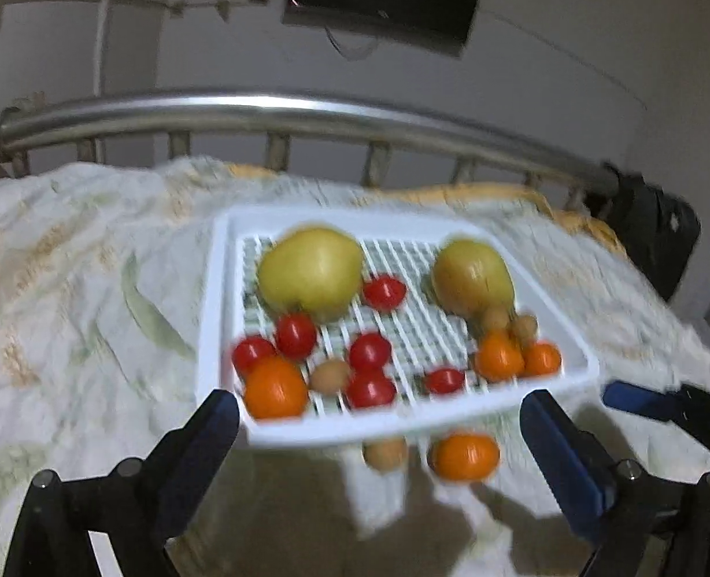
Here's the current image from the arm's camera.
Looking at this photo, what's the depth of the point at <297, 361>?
Roughly 22.3cm
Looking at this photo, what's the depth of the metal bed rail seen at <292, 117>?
Roughly 40.0cm
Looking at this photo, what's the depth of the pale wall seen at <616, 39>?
Roughly 118.3cm
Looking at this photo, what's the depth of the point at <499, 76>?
Roughly 133.1cm
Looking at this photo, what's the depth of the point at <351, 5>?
Roughly 101.4cm
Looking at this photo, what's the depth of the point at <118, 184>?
Roughly 31.9cm
